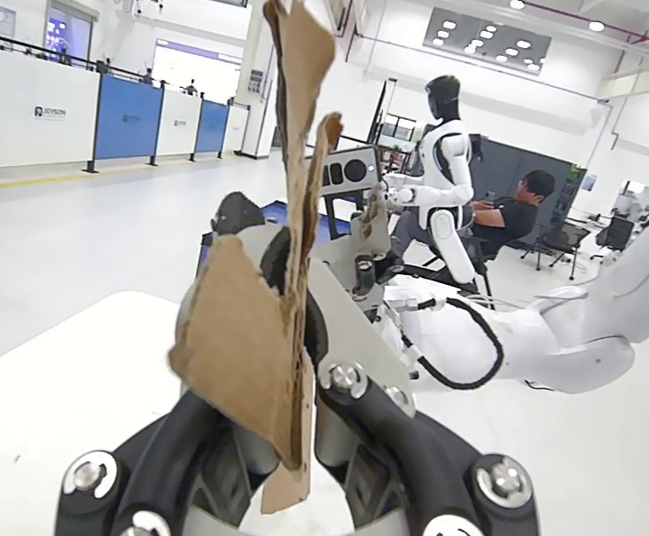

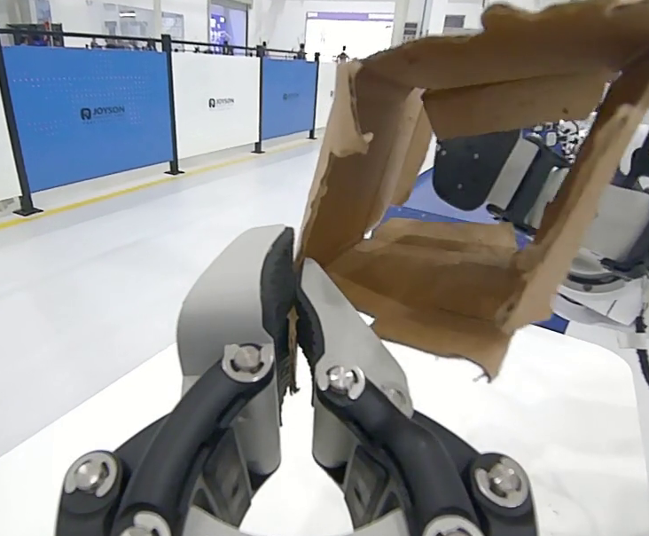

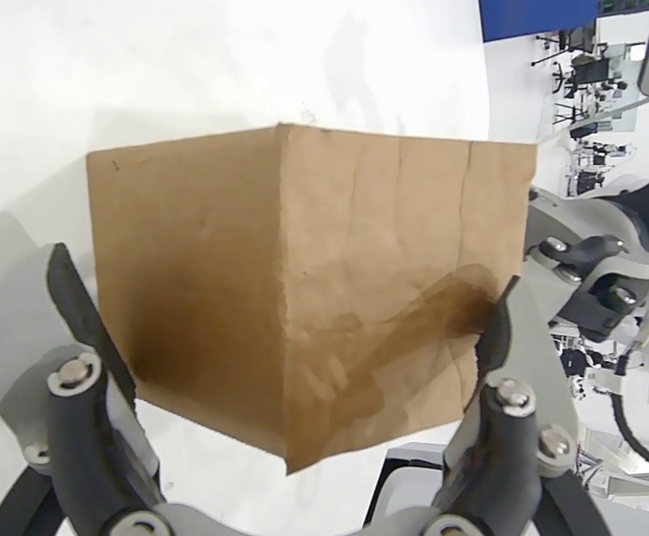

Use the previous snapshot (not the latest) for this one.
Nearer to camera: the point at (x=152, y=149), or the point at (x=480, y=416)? point at (x=480, y=416)
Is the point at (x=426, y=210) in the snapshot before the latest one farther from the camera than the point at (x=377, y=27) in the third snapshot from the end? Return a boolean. false
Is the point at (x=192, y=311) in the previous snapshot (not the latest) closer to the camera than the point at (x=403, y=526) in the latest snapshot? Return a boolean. false
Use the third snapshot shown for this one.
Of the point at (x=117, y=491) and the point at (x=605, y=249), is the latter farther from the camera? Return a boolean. true
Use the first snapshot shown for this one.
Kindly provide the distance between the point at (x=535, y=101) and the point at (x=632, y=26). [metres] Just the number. 1.6
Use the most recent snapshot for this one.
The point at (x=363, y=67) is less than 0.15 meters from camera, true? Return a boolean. false
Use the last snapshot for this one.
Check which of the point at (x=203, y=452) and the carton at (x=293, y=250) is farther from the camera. point at (x=203, y=452)
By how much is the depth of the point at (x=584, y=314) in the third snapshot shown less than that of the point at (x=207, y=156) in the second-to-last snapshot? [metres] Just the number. 4.2
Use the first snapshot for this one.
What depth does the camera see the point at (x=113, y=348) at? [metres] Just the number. 0.6
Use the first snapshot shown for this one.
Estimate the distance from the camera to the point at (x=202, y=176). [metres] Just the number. 5.6
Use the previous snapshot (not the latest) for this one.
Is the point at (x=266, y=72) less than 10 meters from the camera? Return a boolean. true
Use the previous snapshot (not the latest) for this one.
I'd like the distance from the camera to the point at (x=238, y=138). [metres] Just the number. 4.3
